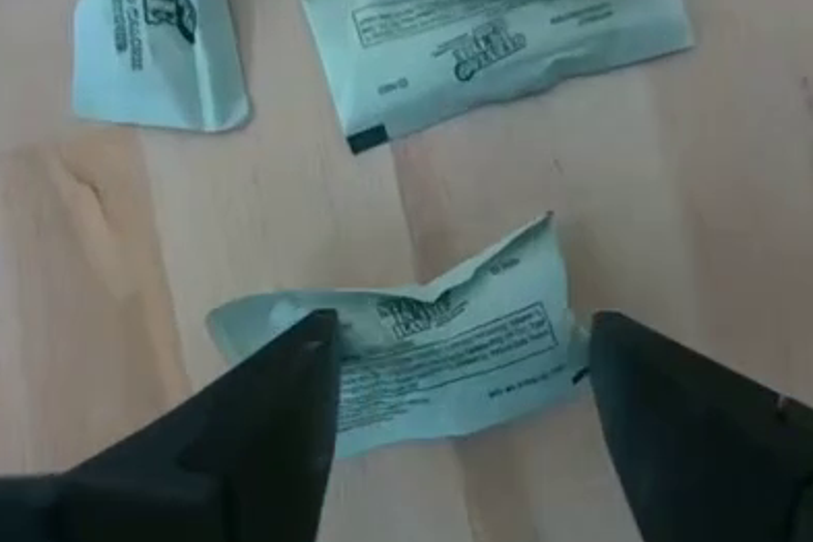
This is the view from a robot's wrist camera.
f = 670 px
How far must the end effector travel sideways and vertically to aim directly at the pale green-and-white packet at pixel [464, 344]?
Left by 0.1 centimetres, then down by 0.2 centimetres.
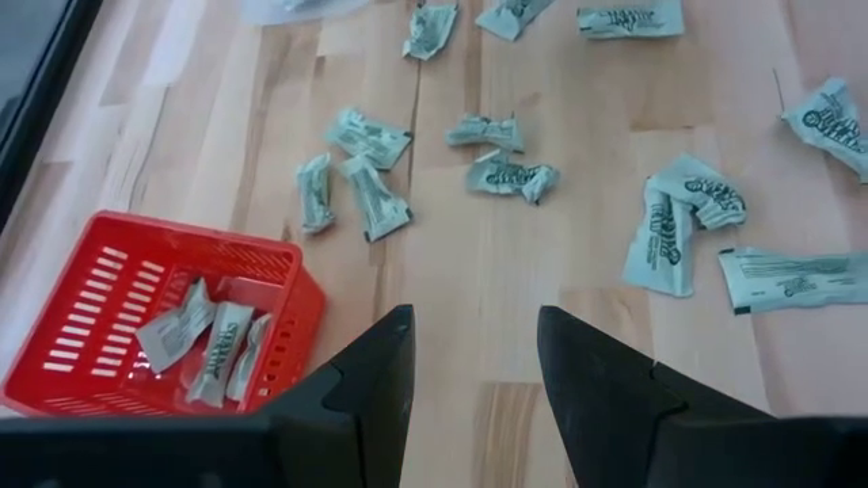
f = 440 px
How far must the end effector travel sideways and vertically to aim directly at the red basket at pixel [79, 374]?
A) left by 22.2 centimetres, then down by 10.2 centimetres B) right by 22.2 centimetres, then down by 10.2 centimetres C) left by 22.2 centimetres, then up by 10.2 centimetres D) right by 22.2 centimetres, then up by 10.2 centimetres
A) left by 22.2 centimetres, then down by 10.2 centimetres
